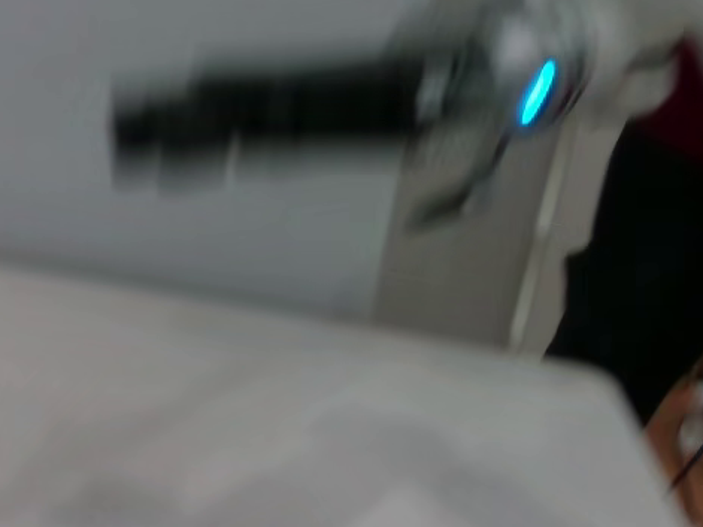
Operator: What distance separates the surface at (318, 453) from the camera? [cm] Just the number.
Robot: 56
Operator: How far away does the surface at (72, 160) sit from the point where this was shot? [cm] Just the number.
Robot: 71
Operator: Give me the difference in range between the surface at (527, 191) and the surface at (14, 421), the first being farther. [cm] Just the number.
Robot: 119
Operator: Do you think the surface at (397, 368) or the surface at (355, 491) is closer to the camera?
Robot: surface at (355, 491)
